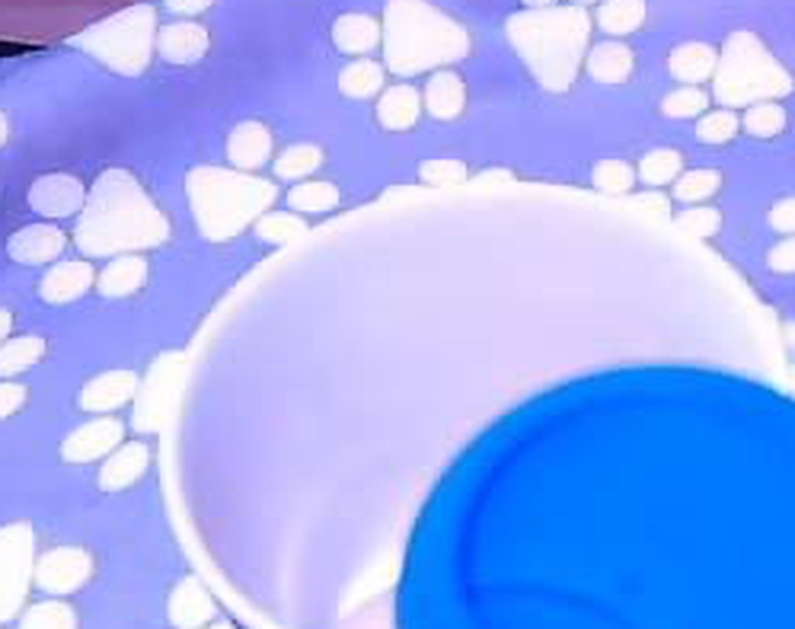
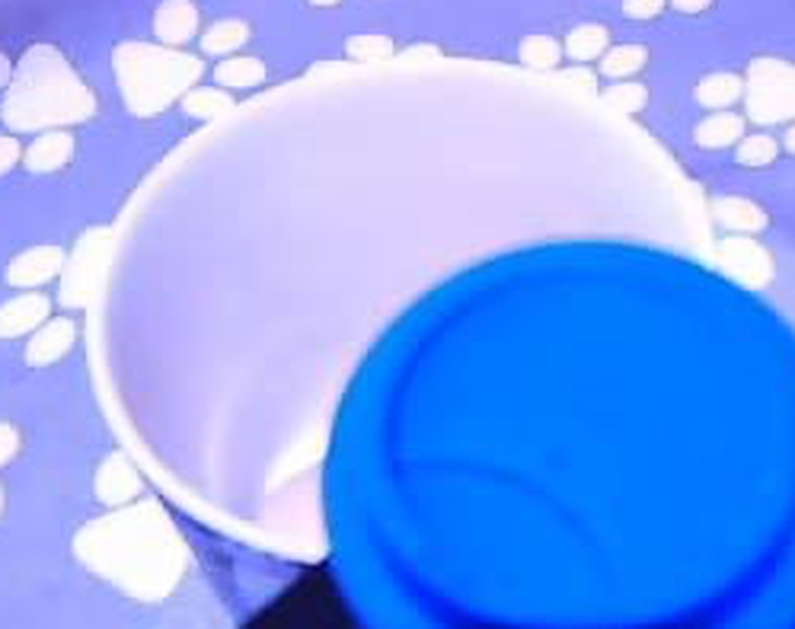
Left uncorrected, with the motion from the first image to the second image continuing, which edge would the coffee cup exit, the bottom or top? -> top
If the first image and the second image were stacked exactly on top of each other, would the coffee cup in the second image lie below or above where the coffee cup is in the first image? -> above
